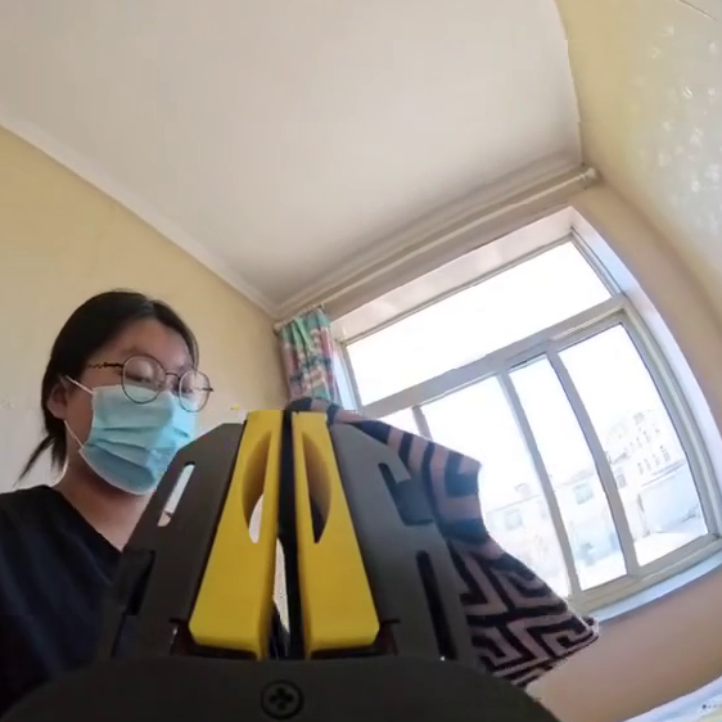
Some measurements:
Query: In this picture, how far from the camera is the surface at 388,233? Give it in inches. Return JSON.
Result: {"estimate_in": 76.3}
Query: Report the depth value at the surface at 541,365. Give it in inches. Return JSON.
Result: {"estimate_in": 66.0}
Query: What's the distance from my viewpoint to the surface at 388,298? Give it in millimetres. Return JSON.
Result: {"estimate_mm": 1972}
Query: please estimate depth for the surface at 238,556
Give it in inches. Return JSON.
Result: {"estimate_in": 2.5}
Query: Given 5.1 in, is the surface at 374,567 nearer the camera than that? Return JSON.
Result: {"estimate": true}
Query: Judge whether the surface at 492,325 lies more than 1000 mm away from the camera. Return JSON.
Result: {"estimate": true}
